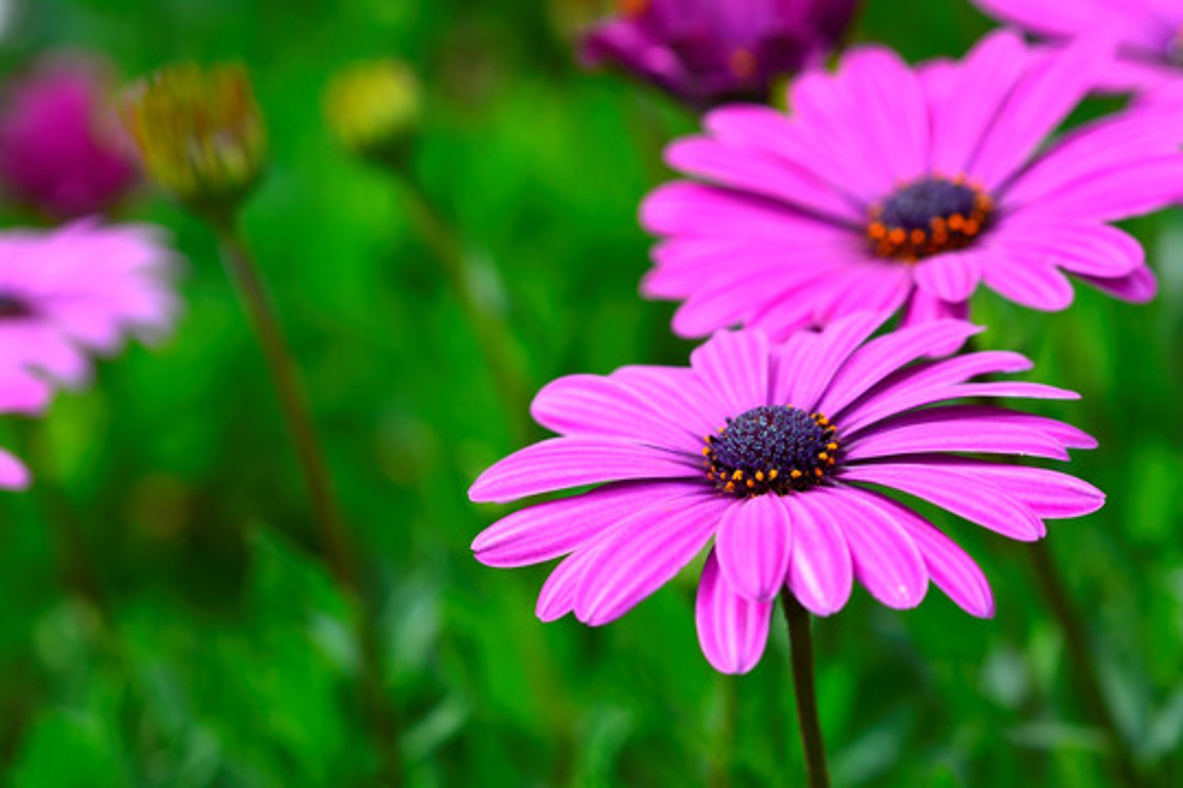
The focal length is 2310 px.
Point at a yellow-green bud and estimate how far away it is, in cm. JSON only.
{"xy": [200, 134], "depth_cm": 31.0}
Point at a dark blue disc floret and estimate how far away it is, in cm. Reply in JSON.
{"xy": [772, 452], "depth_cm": 23.5}
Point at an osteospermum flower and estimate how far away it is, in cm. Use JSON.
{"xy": [780, 480], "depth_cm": 23.5}
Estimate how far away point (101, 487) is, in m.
0.464
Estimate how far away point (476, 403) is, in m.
0.410
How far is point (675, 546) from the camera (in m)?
0.221
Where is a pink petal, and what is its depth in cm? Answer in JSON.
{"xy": [938, 395], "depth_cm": 23.4}
